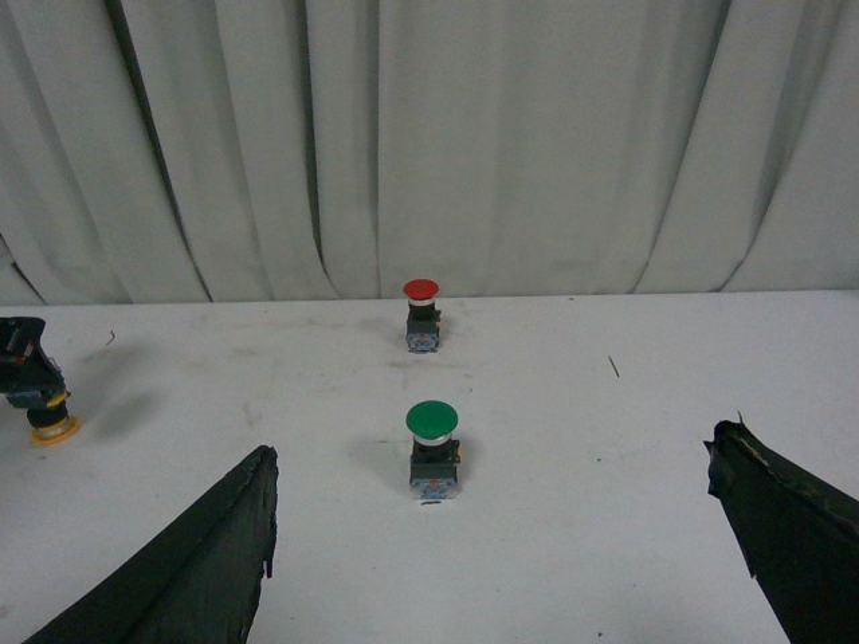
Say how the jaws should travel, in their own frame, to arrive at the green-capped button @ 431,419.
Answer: Left 0.008 meters, down 0.184 meters and forward 0.230 meters
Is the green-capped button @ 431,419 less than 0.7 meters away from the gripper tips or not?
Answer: Yes
